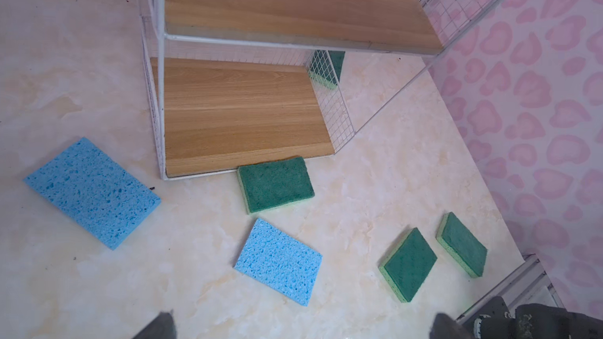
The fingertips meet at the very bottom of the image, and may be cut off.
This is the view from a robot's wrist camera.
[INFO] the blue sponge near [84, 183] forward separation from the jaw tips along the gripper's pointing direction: 22 centimeters
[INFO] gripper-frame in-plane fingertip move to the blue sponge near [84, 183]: 26 centimeters left, then 7 centimeters down
